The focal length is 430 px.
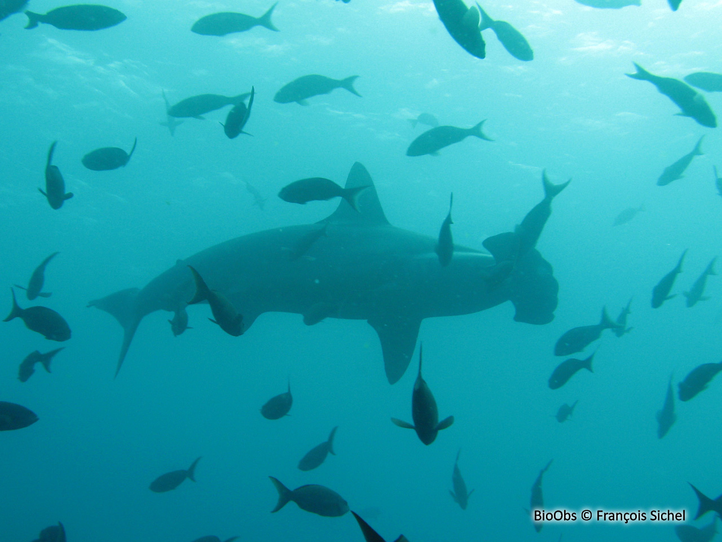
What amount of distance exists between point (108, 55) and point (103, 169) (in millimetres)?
17770

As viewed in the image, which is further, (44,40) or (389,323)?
(44,40)

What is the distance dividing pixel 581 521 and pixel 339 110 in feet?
137

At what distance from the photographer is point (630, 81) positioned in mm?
19828

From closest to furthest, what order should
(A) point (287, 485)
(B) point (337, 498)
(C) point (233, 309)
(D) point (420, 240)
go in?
(C) point (233, 309) < (B) point (337, 498) < (D) point (420, 240) < (A) point (287, 485)

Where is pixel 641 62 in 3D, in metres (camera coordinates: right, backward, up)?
(12.22, -18.84, 9.07)

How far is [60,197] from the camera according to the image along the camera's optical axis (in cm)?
448

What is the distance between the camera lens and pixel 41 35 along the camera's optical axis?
59.4 feet

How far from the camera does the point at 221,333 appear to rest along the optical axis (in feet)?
147

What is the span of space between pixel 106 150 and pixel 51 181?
133cm

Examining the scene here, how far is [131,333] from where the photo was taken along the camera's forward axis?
23.4ft

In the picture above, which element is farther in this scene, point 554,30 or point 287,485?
point 287,485

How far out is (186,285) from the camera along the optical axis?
20.2 ft

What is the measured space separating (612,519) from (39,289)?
10296 mm

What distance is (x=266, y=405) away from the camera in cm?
562

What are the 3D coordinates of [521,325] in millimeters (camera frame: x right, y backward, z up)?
(17906, -48188, -6073)

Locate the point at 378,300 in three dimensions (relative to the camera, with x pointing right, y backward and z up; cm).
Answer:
(24, -596, -40)

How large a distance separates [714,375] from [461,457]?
55235 mm

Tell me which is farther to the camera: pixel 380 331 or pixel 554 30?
pixel 554 30

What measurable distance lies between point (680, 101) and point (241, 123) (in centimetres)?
468

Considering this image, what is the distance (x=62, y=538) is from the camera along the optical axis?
5742mm

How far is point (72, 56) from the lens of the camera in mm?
19203

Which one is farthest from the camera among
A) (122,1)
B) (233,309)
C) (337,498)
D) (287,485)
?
(287,485)
